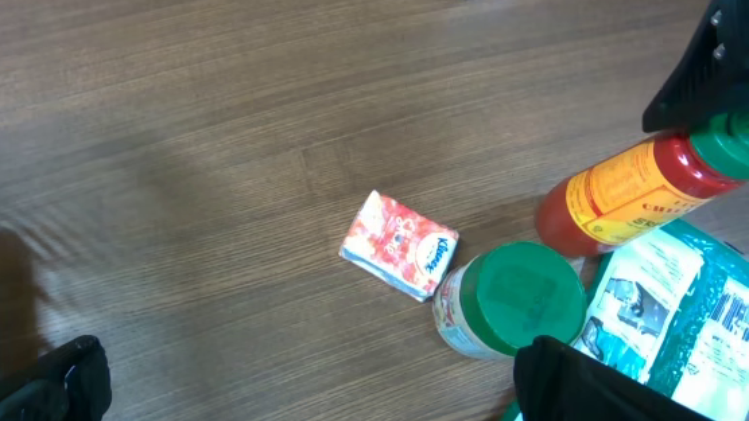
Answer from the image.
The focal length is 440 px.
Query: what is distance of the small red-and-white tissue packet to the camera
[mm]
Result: It's about 316 millimeters away.
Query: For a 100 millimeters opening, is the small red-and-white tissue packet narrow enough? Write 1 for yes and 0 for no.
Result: 1
